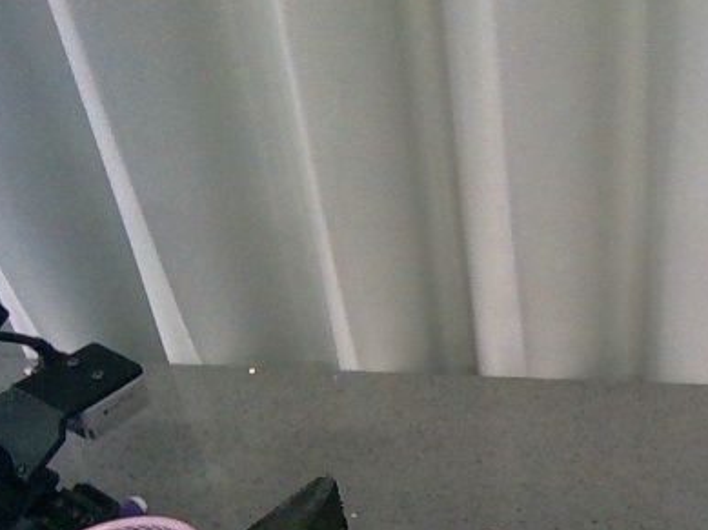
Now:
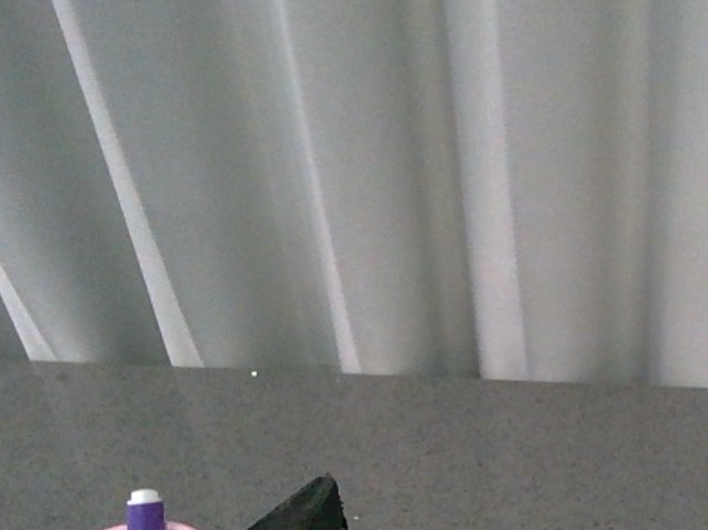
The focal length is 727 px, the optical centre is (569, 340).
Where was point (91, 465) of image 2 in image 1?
[89, 463]
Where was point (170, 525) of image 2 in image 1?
[167, 523]
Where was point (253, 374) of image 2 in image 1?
[251, 371]
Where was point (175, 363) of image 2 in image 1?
[173, 360]
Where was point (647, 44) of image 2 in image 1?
[644, 40]
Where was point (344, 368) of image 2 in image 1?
[342, 366]
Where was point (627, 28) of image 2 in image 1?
[624, 23]
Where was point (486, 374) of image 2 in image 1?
[485, 371]
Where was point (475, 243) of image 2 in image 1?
[473, 240]
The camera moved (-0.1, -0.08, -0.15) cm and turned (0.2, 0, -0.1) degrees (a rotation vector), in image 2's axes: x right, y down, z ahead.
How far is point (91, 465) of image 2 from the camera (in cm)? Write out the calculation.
Same point in image 1: (89, 463)
Lens distortion: small
With the camera's turn undone = (89, 463) rotated by (-0.2, 0, 0.1) degrees = (88, 465)
Disparity in x = 88 - 91 = -3 px, too small to triangulate
Depth by eye: about 55.9 cm
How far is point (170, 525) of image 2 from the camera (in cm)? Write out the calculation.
Same point in image 1: (167, 523)
Lens distortion: small
With the camera's turn undone = (167, 523) rotated by (-0.2, 0, 0.1) degrees = (166, 525)
Disparity in x = 166 - 170 = -4 px, too small to triangulate
Depth by eye: about 35.0 cm
